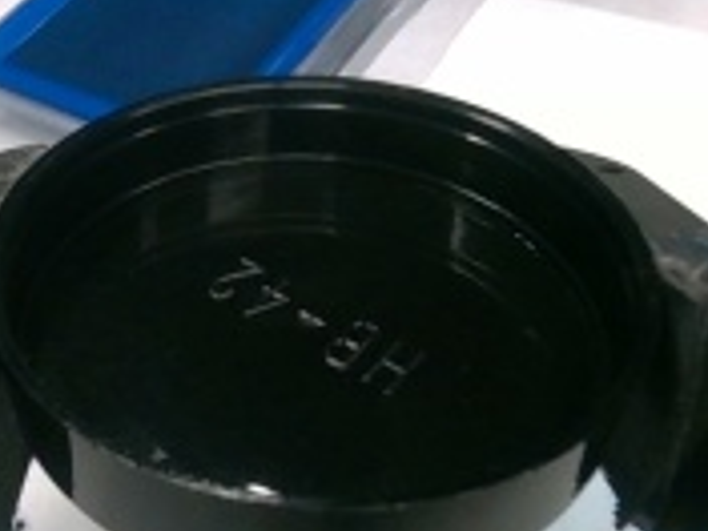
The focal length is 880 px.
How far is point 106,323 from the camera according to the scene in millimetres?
98

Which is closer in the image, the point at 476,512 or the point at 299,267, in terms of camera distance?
the point at 476,512

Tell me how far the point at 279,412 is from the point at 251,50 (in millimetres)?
146

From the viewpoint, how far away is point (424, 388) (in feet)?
0.298

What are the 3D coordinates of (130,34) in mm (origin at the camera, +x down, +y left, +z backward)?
(-61, 59, -224)

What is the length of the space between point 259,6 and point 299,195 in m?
0.124

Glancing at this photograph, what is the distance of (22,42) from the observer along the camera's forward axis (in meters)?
0.224

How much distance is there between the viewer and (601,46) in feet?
0.742

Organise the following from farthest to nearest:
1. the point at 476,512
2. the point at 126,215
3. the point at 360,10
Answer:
1. the point at 360,10
2. the point at 126,215
3. the point at 476,512

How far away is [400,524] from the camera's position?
0.217 ft

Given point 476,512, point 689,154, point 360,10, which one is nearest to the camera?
point 476,512

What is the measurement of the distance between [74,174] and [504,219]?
53 mm

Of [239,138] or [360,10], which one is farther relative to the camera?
[360,10]

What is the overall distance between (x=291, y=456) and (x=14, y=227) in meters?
0.038

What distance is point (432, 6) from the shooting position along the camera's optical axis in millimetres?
241

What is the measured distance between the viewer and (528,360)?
3.74 inches

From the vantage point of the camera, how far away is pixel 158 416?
0.086m

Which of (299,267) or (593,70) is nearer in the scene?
(299,267)

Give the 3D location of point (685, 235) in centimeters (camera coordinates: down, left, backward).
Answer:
(-0.3, -3.3, -9.4)

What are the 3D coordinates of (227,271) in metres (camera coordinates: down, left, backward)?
(0.001, 0.016, -0.106)

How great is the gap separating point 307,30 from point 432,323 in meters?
0.136

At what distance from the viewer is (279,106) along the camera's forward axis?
0.372ft

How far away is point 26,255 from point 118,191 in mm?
19
